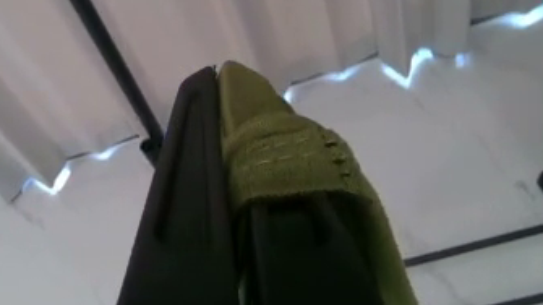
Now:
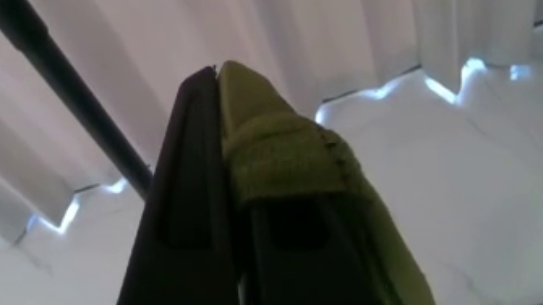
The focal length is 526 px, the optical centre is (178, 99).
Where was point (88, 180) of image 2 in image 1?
[80, 148]
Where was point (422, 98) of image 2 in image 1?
[378, 81]
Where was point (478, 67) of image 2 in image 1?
[427, 56]
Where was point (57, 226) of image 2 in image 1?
[50, 188]
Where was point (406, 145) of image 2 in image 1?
[360, 120]
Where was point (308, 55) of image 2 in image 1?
[278, 39]
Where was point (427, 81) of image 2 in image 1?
[382, 67]
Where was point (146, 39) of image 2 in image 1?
[137, 16]
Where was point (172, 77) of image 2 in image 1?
[160, 55]
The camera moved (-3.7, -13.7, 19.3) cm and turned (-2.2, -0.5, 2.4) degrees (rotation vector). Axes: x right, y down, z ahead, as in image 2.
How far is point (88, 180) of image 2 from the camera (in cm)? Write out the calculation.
In image 1: (80, 148)
Lens distortion: small
Without the rotation = (80, 148) rotated by (2.2, 0.5, -2.4) degrees = (87, 132)
Shift in y = 132 - 180 = -48 px
Pixels from centre = 132 - 99 = 33 px
Depth = (focal length × move down - pixels from centre × move ahead) / shift = (526 × (-13.7) - 33 × 19.3) / (-48) = (-7206.2 - 636.9) / (-48) = -7843.1 / (-48) = 163.4 cm
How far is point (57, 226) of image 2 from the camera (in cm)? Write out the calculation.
In image 1: (50, 188)
Lens distortion: small
Without the rotation = (50, 188) rotated by (2.2, 0.5, -2.4) degrees = (59, 172)
Shift in y = 172 - 226 = -54 px
Pixels from centre = 172 - 99 = 73 px
Depth = (focal length × move down - pixels from centre × move ahead) / shift = (526 × (-13.7) - 73 × 19.3) / (-54) = (-7206.2 - 1408.9) / (-54) = -8615.1 / (-54) = 159.5 cm
